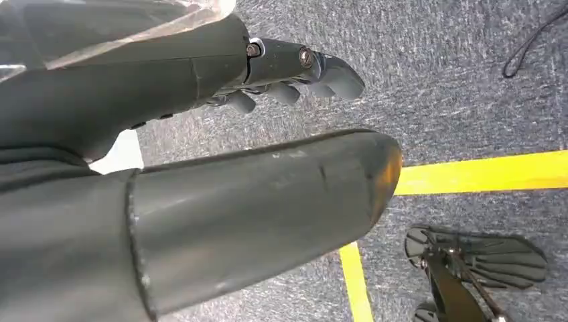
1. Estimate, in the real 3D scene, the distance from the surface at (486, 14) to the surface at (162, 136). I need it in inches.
40.7
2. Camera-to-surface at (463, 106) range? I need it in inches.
18.4
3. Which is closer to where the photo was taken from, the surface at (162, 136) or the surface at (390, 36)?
surface at (390, 36)
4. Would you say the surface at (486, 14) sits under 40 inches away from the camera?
Yes.
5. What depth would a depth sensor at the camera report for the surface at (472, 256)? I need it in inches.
19.1
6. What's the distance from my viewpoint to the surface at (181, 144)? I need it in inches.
40.3
